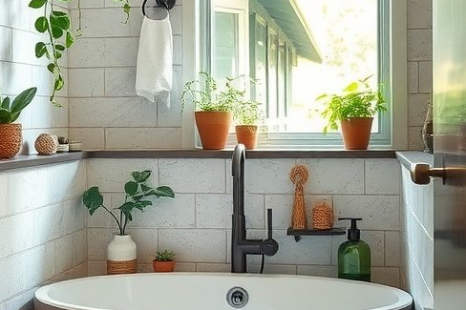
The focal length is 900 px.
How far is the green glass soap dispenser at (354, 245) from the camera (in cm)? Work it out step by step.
Edges: (353, 217), (353, 280)
True size ≈ 27.3 cm
Apparent size = 280 − 217 = 63 px
Depth = focal length × true size / apparent size = 900 × 27.3 / 63 = 390.0 cm
